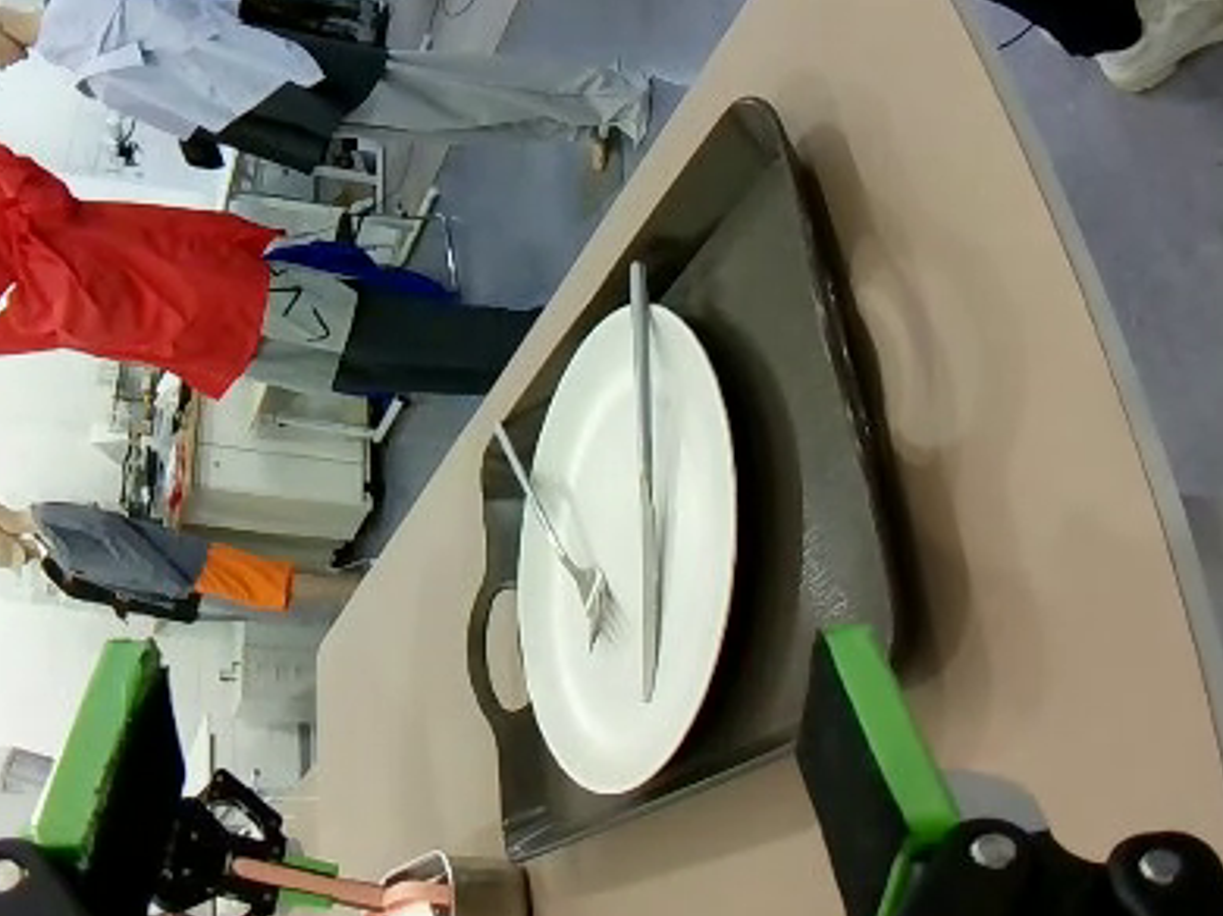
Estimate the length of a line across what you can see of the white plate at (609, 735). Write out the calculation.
True size ≈ 25.0 cm
Edges: (627, 315), (627, 788)
Size in the image = 788 - 315 = 473 px
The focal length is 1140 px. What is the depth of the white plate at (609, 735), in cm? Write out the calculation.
Distance from the camera = focal length · true size / size in the image = 1140 · 25.0 / 473 = 60.3 cm
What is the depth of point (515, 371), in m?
0.837
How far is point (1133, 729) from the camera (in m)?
0.291
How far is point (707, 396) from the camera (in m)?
0.530
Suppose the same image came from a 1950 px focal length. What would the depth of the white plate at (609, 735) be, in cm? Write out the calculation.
Distance from the camera = focal length · true size / size in the image = 1950 · 25.0 / 473 = 103.1 cm
